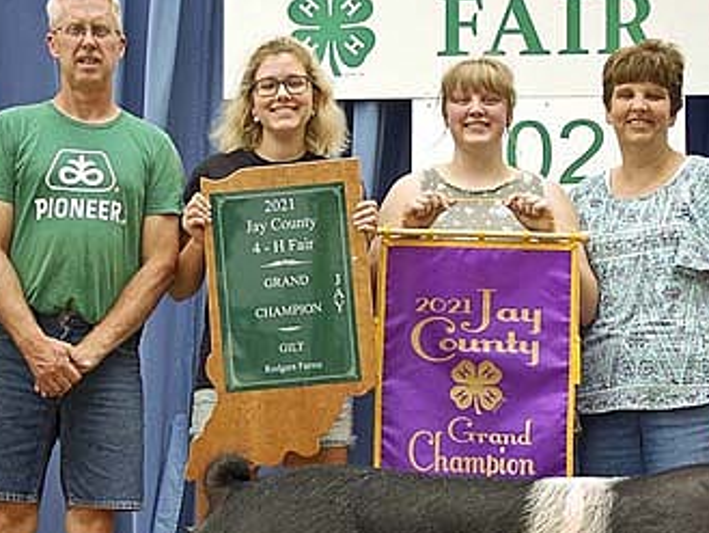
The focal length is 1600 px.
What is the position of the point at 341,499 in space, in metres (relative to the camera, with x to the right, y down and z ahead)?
(-0.02, 0.42, 2.85)

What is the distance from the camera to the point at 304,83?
4.12 metres

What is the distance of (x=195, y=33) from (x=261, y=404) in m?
1.76

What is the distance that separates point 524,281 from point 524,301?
0.16 ft

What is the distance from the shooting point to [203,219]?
393 centimetres

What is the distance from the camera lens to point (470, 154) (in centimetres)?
409

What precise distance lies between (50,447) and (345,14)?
5.82ft

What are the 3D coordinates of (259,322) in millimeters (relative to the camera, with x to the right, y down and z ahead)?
(-232, 137, 3916)

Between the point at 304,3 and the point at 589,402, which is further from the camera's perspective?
the point at 304,3

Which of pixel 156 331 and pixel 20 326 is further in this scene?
pixel 156 331

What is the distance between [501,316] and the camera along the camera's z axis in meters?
4.00

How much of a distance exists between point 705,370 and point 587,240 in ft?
1.43

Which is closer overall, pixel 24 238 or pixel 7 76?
pixel 24 238

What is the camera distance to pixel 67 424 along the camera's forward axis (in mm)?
4073

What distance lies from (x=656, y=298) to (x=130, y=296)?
1324 millimetres

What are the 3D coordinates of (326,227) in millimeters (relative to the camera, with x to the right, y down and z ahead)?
(-69, -95, 3927)

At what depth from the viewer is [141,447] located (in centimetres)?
413

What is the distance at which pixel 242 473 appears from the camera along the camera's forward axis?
2922 mm

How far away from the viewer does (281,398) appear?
153 inches

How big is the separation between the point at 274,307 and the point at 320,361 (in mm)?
174

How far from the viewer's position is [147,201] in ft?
13.6
